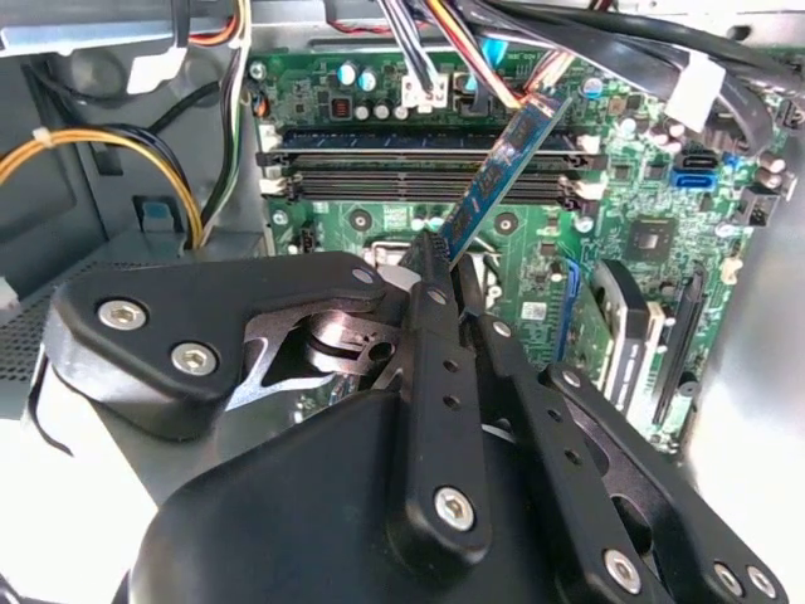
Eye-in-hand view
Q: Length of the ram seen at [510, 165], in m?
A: around 0.055 m
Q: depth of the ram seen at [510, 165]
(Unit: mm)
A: About 156 mm.
